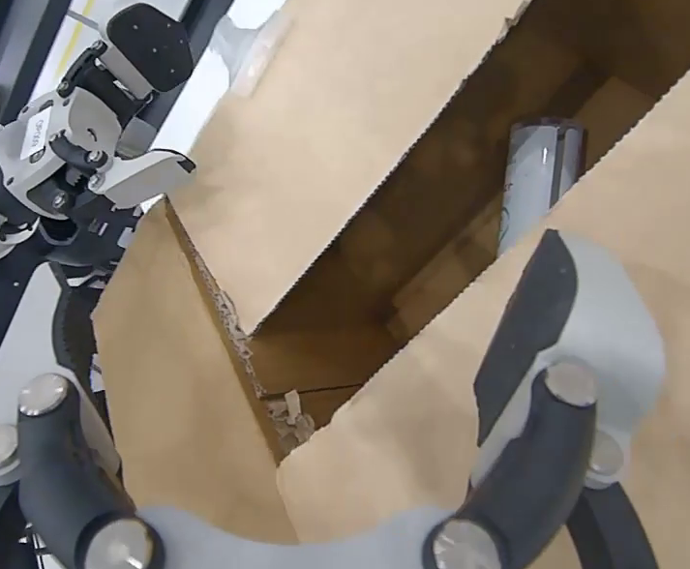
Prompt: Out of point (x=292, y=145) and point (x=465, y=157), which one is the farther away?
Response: point (x=465, y=157)

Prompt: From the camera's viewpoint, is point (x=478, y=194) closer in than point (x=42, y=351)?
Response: no

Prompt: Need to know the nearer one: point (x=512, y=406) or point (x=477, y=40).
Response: point (x=512, y=406)

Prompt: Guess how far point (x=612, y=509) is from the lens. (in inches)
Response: 3.3 inches

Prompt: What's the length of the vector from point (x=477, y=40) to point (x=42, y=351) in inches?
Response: 6.6 inches

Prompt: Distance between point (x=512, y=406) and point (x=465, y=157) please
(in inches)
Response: 9.9 inches

